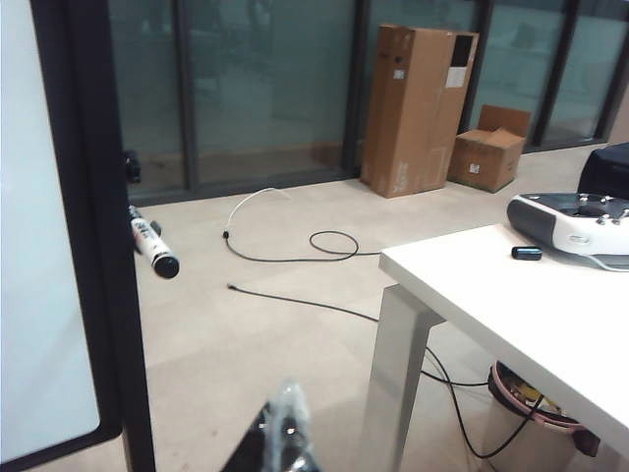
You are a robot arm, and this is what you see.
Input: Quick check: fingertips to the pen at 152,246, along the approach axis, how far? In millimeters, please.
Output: roughly 172mm
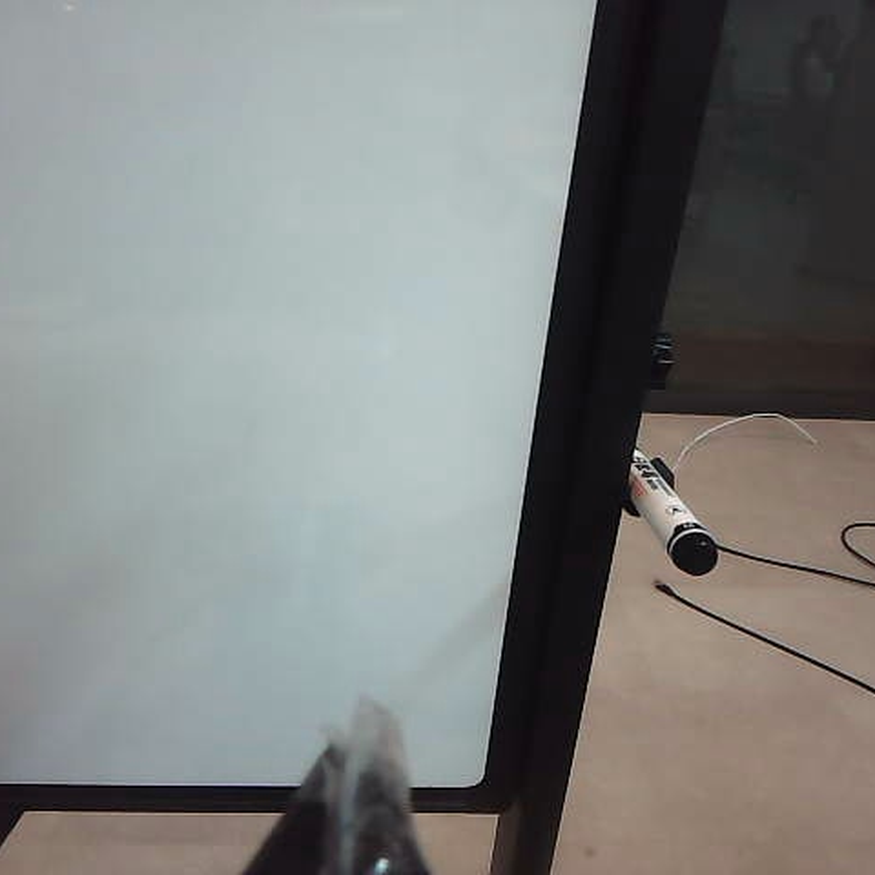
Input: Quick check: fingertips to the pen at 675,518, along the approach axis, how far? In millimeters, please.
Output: roughly 165mm
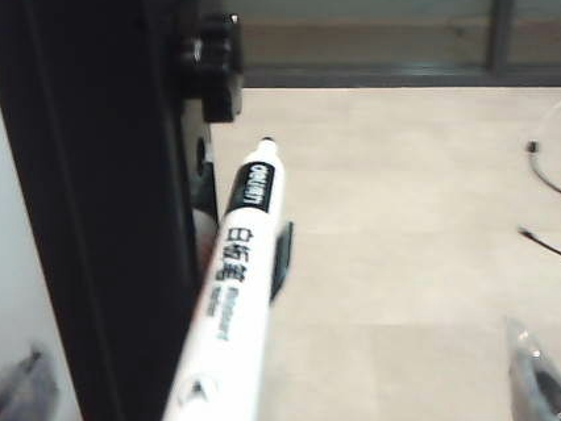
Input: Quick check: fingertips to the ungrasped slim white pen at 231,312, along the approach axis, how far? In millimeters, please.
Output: roughly 19mm
